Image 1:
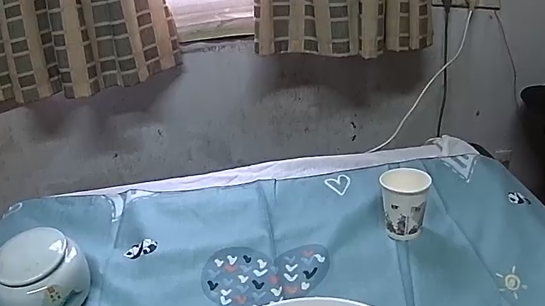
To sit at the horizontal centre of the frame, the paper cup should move left.
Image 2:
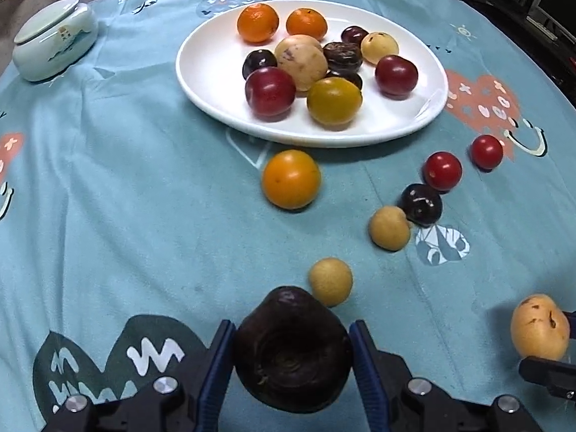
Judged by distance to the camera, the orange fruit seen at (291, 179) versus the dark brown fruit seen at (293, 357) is farther.
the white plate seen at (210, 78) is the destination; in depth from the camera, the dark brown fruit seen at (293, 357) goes farther
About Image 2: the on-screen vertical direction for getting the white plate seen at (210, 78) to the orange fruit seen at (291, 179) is down
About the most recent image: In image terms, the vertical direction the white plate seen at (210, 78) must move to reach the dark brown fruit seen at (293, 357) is down.
